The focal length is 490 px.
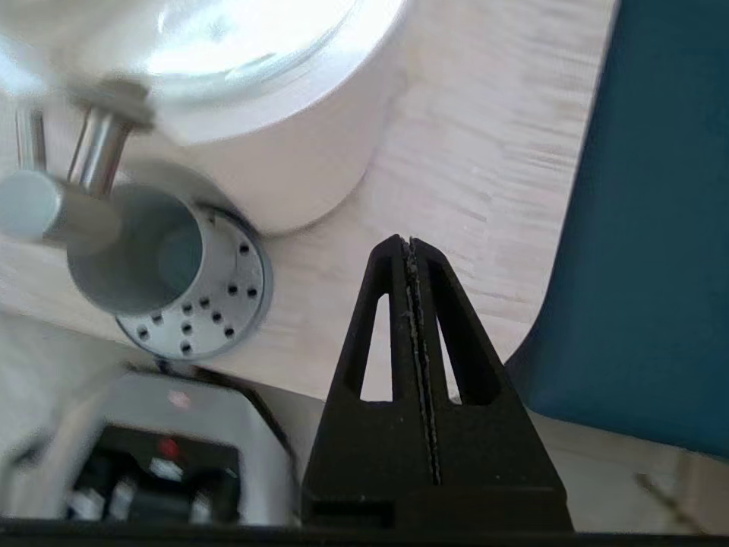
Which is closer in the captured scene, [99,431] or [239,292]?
[239,292]

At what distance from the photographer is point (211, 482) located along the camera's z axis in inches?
35.42

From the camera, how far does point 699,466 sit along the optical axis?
1152mm

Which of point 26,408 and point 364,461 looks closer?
point 364,461

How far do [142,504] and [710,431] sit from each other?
97.9 centimetres

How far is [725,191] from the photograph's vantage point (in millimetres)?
782

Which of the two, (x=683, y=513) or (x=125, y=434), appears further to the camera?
(x=683, y=513)

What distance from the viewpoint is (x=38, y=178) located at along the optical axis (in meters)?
0.157

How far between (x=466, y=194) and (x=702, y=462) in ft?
3.692

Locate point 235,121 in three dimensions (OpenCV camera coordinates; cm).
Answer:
(-5.3, -6.2, 19.8)

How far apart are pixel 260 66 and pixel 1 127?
14.59 inches

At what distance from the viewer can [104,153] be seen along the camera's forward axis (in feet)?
0.633

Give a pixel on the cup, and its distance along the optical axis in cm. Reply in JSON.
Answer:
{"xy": [135, 262], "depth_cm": 31.5}

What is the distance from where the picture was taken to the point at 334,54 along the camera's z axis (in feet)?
0.643

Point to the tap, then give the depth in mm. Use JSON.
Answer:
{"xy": [58, 200], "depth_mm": 158}

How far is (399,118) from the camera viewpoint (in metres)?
0.447

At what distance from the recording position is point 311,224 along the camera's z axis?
434 millimetres

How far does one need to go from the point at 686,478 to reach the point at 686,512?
0.261 feet

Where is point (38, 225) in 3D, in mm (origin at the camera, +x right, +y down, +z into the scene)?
(-106, -16, 157)
